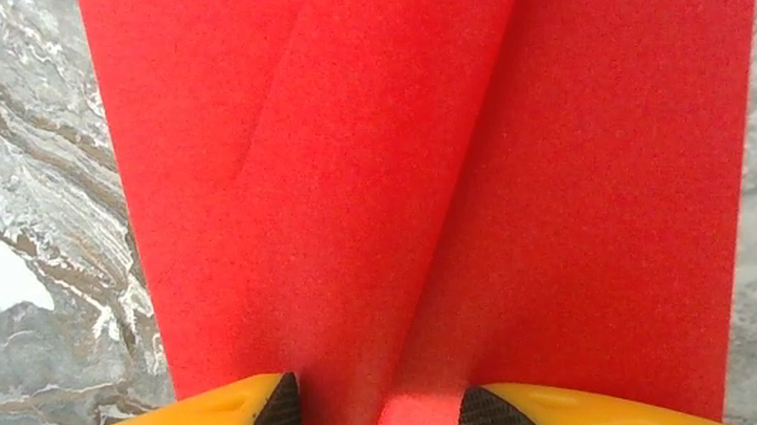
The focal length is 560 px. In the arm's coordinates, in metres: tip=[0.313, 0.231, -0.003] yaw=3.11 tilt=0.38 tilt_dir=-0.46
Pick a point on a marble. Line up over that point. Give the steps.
Marble: at (50, 354)
Where the gripper would land: (397, 395)
Gap right in the picture ≈ -0.065 m
Gap up in the picture ≈ 0.002 m
Picture right, in the arm's axes = (cos(yaw), sin(yaw)) = (cos(3.11), sin(3.11)) = (-1.000, 0.032)
Picture up, in the arm's axes = (-sin(yaw), cos(yaw)) = (-0.032, -1.000)
Move = gap right × picture right + gap up × picture up = -0.065 × (-1.000, 0.032) + 0.002 × (-0.032, -1.000) = (0.065, -0.004) m
Target = tip + move = (0.313, 0.231) + (0.065, -0.004) = (0.378, 0.227) m
Length of the move = √(0.065² + (-0.004)²) = 0.065 m
Lined up before moving (within 0.02 m)? 0.065 ≥ 0.02, so no
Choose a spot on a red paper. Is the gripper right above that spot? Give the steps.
Red paper: at (365, 219)
Where the gripper would land: (397, 395)
Gap right in the picture ≈ 0.001 m
Gap up in the picture ≈ 0.036 m
Picture right, in the arm's axes = (cos(yaw), sin(yaw)) = (cos(3.11), sin(3.11)) = (-1.000, 0.032)
Picture up, in the arm's axes = (-sin(yaw), cos(yaw)) = (-0.032, -1.000)
Move = gap right × picture right + gap up × picture up = 0.001 × (-1.000, 0.032) + 0.036 × (-0.032, -1.000) = (-0.002, -0.036) m
Target = tip + move = (0.313, 0.231) + (-0.002, -0.036) = (0.311, 0.195) m
Length of the move = √((-0.002)² + (-0.036)²) = 0.036 m
Lined up (within 0.02 m)? 0.036 ≥ 0.02, so no
